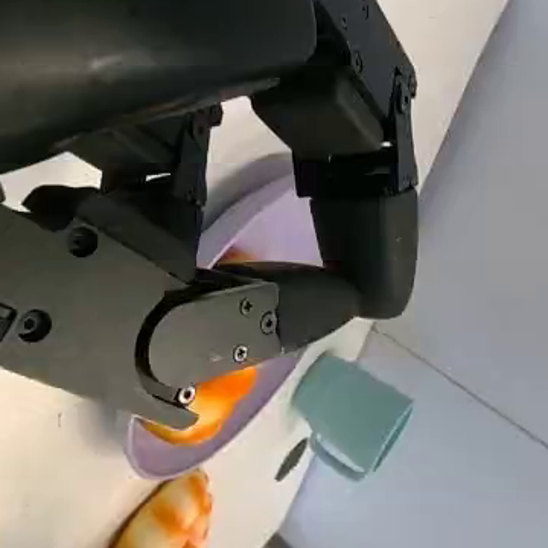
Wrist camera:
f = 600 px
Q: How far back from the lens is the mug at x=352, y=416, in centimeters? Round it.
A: Roughly 52 cm from the viewpoint.
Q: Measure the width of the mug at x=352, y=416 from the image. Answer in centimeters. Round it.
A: Maybe 10 cm.
